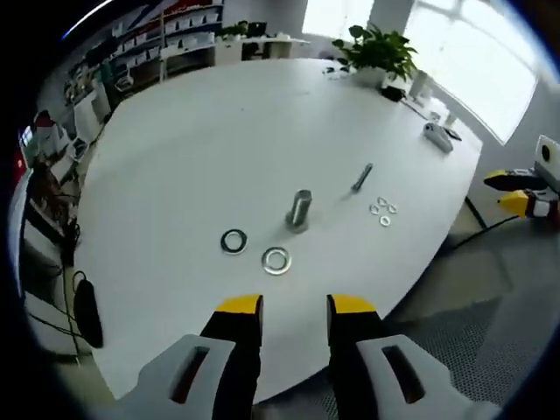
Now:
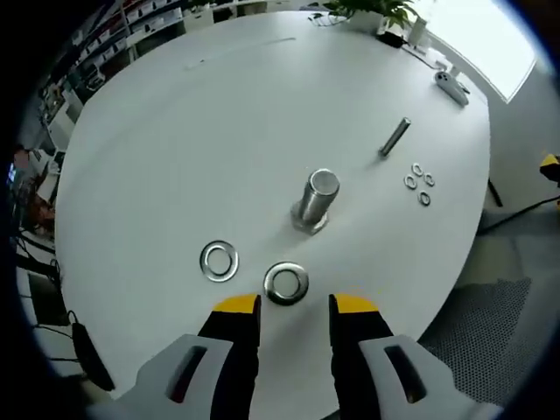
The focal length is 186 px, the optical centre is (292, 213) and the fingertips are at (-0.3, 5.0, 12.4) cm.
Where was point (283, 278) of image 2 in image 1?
[275, 257]
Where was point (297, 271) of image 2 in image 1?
[285, 254]
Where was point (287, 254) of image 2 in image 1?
[280, 243]
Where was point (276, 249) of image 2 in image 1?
[273, 239]
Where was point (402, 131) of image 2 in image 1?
[367, 172]
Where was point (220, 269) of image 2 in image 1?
[234, 246]
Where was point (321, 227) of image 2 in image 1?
[304, 229]
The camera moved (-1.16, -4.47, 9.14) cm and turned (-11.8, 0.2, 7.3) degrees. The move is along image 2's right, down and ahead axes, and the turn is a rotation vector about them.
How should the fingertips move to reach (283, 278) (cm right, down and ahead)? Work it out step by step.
Match in image 1: (275, 257)
Lens distortion: small
Without the rotation = (275, 257) rotated by (11.8, -0.2, -7.3) degrees = (278, 220)
Shift in y = 220 - 278 = -58 px
Pixels from centre = 220 - 213 = 7 px
Depth = (focal length * move down - pixels from centre * move ahead) / shift = (186 * (-4.47) - 7 * 9.14) / (-58) = (-831.42 - 63.98) / (-58) = -895.4 / (-58) = 15.4 cm
Right of the camera ~ -0.7 cm
Down from the camera ~ 5.6 cm
From the fingertips = (right, down, depth) - fingertips = (-0.7, 5.6, 15.4) - (-0.3, 5.0, 12.4) = (-0.4, 0.6, 3.0) cm
If I closed now, would that point be between the fingertips? no
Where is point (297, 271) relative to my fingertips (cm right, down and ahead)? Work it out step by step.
Match in image 1: (285, 254)
Lens distortion: small
Without the rotation = (285, 254) rotated by (11.8, -0.2, -7.3) degrees = (287, 216)
Shift in y = 216 - 271 = -55 px
Pixels from centre = 216 - 213 = 3 px
Depth = (focal length * move down - pixels from centre * move ahead) / shift = (186 * (-4.47) - 3 * 9.14) / (-55) = (-831.42 - 27.42) / (-55) = -858.84 / (-55) = 15.6 cm
Right of the camera = (x - centre x) * depth / focal length = (297 - 292) * 15.6 / 186 = 0.4 cm
Down from the camera = (y - centre y) * depth / focal length = (271 - 213) * 15.6 / 186 = 4.9 cm
From the fingertips = (right, down, depth) - fingertips = (0.4, 4.9, 15.6) - (-0.3, 5.0, 12.4) = (0.7, -0.1, 3.2) cm
If I closed now, would that point be between the fingertips? no
